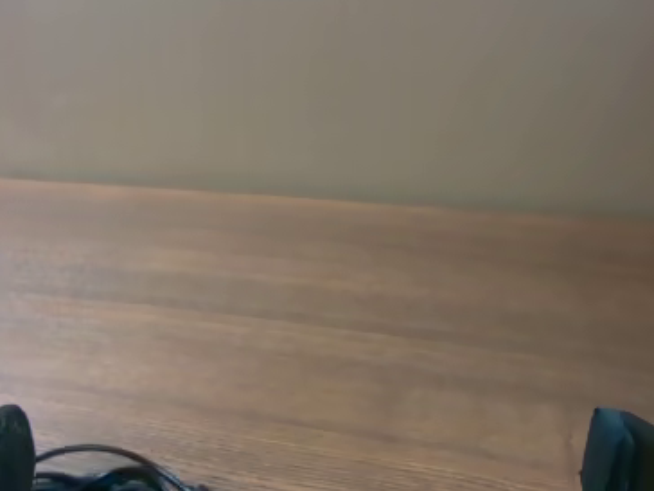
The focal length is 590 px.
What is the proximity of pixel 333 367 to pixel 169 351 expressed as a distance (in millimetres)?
115

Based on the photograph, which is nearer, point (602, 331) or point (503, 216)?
point (602, 331)

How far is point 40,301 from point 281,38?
33.7 centimetres

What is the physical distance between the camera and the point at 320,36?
57.7 centimetres

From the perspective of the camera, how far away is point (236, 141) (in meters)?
0.645

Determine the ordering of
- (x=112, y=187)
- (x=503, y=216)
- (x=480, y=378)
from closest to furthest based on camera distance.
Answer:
(x=480, y=378)
(x=503, y=216)
(x=112, y=187)

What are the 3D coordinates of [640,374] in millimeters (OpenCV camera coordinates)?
(204, 84, 384)

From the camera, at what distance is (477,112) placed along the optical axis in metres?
0.583

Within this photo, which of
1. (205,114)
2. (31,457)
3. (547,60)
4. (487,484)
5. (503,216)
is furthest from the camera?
(205,114)

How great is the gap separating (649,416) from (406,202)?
343mm

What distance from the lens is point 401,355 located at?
1.328ft

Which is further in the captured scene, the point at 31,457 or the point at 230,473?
the point at 230,473

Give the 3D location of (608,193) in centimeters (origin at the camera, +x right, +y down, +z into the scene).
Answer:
(28.7, -5.4, 59.6)

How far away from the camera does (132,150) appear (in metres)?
0.674

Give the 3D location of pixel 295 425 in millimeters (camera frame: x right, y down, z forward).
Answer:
(-19, 106, 348)

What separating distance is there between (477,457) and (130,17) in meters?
0.538

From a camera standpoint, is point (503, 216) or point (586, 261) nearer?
point (586, 261)

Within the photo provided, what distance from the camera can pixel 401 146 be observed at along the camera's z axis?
2.014 ft

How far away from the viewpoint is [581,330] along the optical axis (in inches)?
16.76

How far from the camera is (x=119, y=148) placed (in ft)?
2.216

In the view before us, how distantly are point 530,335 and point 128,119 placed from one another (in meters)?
0.487

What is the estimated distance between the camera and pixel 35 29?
24.70 inches

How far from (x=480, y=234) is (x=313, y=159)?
0.651 ft
